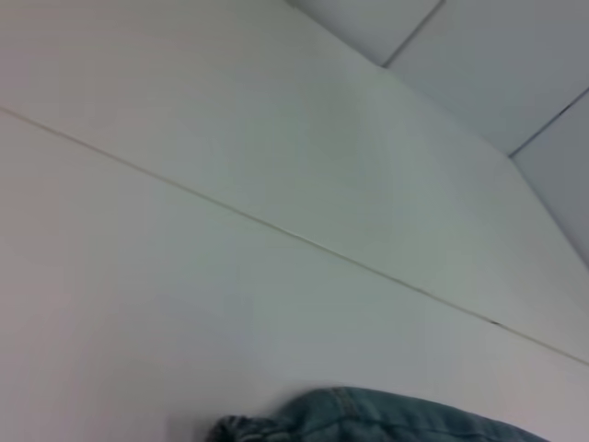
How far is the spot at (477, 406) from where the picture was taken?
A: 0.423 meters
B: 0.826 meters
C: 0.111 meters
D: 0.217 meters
A
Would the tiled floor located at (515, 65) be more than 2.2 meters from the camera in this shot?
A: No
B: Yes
A
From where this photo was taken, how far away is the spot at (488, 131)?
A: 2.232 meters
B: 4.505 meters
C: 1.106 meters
C
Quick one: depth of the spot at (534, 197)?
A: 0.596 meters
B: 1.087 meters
B
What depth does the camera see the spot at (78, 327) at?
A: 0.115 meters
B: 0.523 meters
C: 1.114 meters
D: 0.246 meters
D
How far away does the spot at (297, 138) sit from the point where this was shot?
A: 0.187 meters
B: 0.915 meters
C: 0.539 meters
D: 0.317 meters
C
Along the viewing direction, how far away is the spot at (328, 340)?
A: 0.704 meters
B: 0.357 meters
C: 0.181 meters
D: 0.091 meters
B
